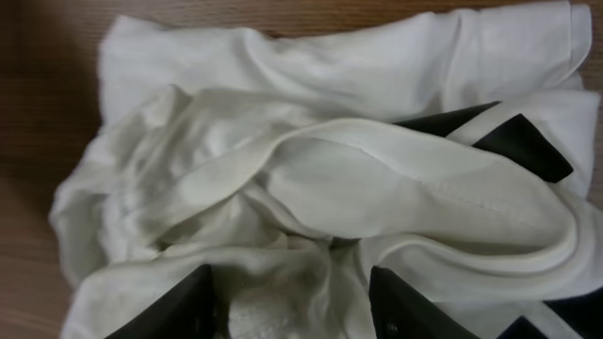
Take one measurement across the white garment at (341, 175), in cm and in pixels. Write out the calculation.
Actual size ≈ 19.4 cm
Opposite edges: (61, 185), (592, 167)
Apparent size = √((592 − 61)² + (185 − 167)²) = 531 px
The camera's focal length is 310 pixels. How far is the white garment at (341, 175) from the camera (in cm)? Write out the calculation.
Distance from the camera = focal length × actual size / apparent size = 310 × 19.4 / 531 = 11.3 cm
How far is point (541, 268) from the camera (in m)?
0.080
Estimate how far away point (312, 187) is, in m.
0.106
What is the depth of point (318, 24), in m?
0.139
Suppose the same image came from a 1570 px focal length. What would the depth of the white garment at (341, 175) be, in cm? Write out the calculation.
Distance from the camera = focal length × actual size / apparent size = 1570 × 19.4 / 531 = 57.4 cm
